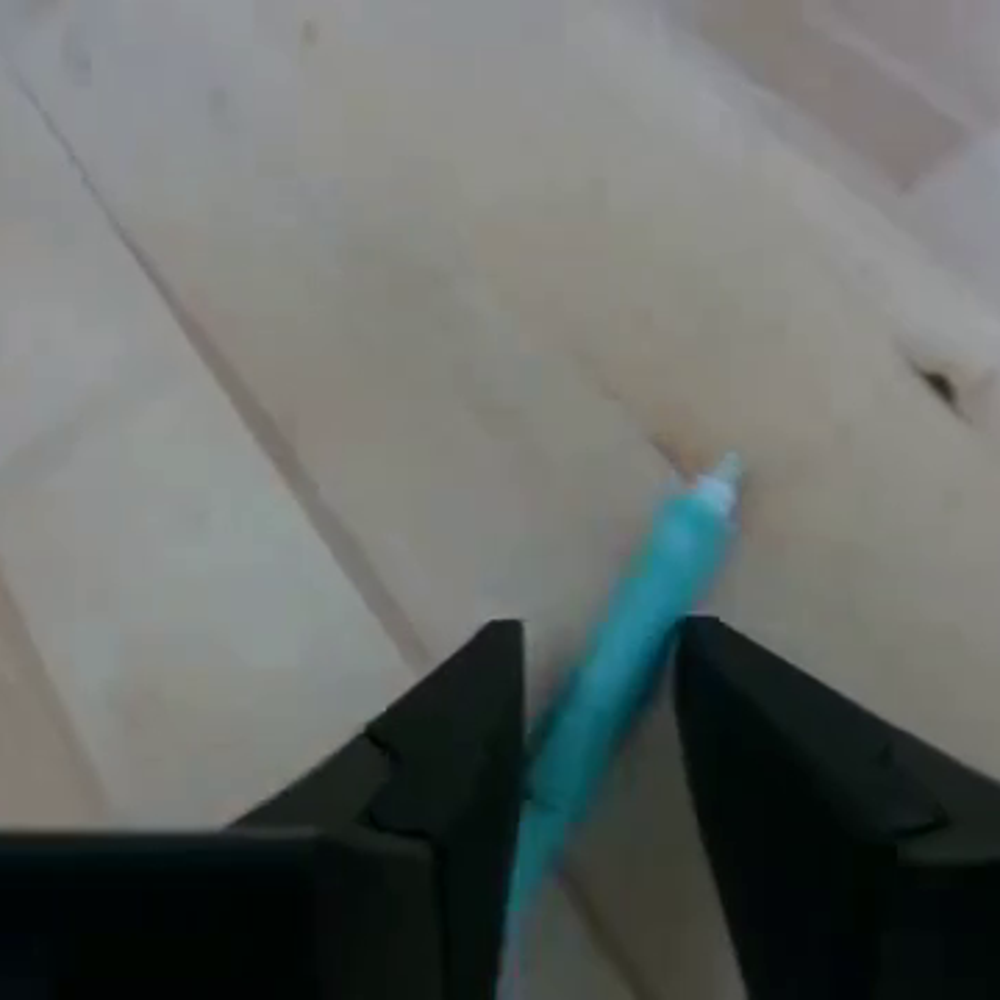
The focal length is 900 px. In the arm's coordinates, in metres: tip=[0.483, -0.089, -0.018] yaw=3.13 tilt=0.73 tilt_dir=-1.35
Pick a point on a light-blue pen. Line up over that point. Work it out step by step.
Light-blue pen: pixel (637, 612)
Going straight down, the gripper lands at: (609, 666)
Error right in the picture ≈ 0.006 m
Error up in the picture ≈ 0.000 m
Picture right, in the arm's axes = (cos(yaw), sin(yaw)) = (cos(3.13), sin(3.13)) = (-1.000, 0.012)
Picture up, in the arm's axes = (-sin(yaw), cos(yaw)) = (-0.012, -1.000)
Move = error right × picture right + error up × picture up = 0.006 × (-1.000, 0.012) + 0.000 × (-0.012, -1.000) = (-0.006, 0.000) m
New position = tip + move = (0.483, -0.089) + (-0.006, 0.000) = (0.477, -0.089) m
Distance to move = √((-0.006)² + 0.000²) = 0.006 m
Lined up before moving (within 0.02 m)? 0.006 < 0.02, so yes
